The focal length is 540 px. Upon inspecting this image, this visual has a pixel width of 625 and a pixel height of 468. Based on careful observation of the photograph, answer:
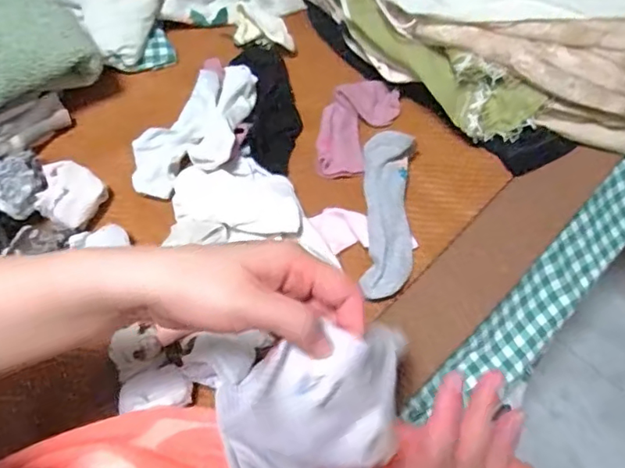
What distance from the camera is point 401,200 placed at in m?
0.592

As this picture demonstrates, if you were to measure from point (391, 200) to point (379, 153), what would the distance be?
0.059 meters

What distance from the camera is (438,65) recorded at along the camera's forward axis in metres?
0.622

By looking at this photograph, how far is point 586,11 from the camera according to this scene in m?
0.591

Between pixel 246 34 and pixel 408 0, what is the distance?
230mm

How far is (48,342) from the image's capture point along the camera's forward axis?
32.4 centimetres

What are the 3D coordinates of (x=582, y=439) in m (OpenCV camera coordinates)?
(0.482, 0.368, 0.960)

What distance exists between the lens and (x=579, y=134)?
2.002 feet

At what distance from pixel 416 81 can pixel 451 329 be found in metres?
0.302

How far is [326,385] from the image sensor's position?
302 millimetres

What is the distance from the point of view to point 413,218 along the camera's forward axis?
1.973 feet

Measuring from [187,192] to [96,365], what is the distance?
211 mm

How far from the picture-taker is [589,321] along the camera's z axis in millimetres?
1058

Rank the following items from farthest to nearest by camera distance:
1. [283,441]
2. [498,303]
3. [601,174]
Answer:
[601,174] > [498,303] > [283,441]

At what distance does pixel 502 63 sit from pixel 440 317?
11.42 inches

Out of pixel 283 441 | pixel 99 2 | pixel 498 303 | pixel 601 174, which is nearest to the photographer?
pixel 283 441

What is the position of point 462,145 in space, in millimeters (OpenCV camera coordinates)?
(181, -107, 646)

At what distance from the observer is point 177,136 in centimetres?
64.3

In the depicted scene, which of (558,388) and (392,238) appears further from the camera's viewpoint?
(558,388)

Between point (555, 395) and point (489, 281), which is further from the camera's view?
point (555, 395)

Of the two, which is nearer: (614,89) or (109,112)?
(614,89)

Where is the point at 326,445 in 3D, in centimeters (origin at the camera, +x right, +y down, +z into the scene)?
(0.8, 12.4, 31.6)

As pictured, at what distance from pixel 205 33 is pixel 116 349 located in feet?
1.513
